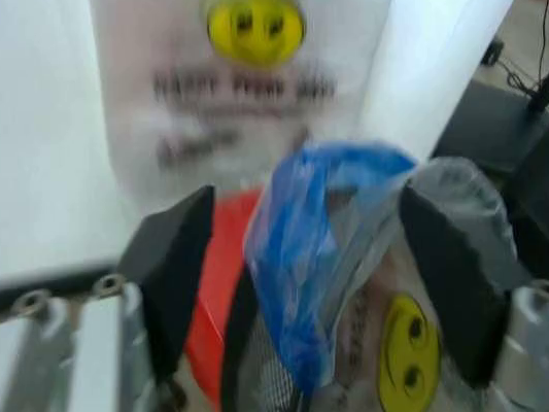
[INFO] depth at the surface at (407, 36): 0.50 metres
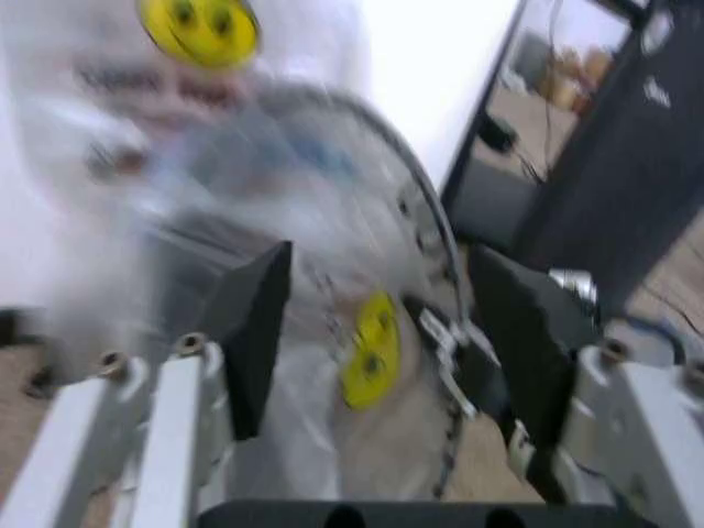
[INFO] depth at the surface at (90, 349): 0.50 metres
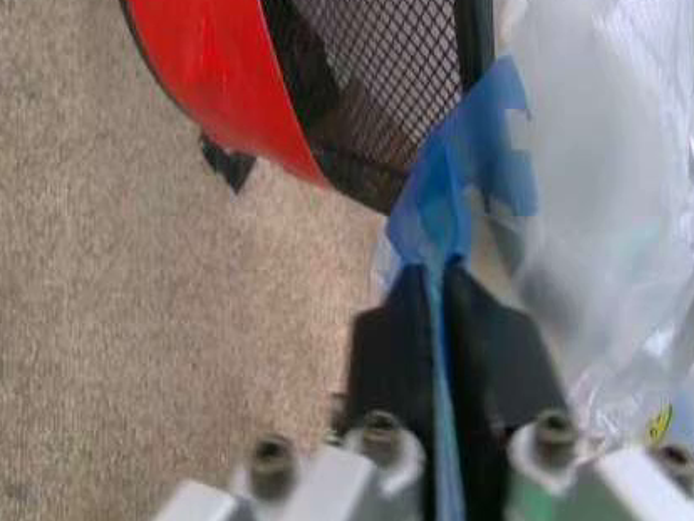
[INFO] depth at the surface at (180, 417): 0.44 metres
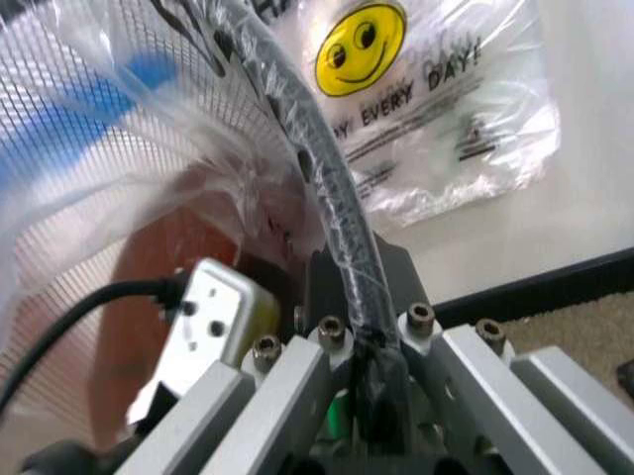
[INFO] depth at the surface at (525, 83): 0.31 metres
